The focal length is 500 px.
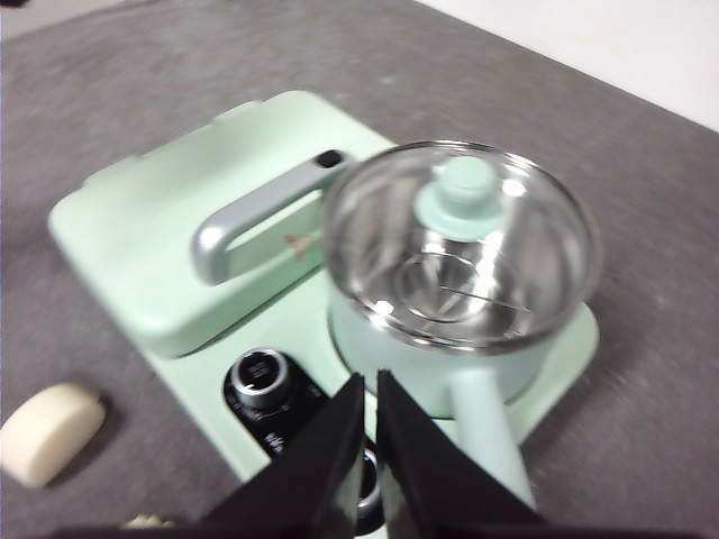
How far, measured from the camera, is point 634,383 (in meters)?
0.397

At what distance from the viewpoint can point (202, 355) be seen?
1.112ft

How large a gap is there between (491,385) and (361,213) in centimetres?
13.3

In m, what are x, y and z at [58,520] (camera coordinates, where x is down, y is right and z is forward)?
(0.163, -0.199, 0.325)

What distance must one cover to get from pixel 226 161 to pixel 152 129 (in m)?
0.225

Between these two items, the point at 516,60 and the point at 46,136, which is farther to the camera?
the point at 516,60

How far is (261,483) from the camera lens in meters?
0.075

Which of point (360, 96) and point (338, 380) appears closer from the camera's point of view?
point (338, 380)

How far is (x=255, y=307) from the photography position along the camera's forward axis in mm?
356

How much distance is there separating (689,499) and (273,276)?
321 millimetres

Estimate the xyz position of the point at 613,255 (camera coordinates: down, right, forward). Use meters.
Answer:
(-0.012, 0.232, 0.481)

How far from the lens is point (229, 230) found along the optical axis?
0.317m

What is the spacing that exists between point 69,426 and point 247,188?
20.4 cm

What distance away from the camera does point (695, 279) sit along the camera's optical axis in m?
0.465

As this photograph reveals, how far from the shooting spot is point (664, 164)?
56.8 cm

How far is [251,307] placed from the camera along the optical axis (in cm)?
35.3

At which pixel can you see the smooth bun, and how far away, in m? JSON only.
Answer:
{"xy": [51, 431], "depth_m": 0.324}

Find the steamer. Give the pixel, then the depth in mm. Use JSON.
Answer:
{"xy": [461, 253], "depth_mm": 305}

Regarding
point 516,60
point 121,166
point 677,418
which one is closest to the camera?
point 677,418
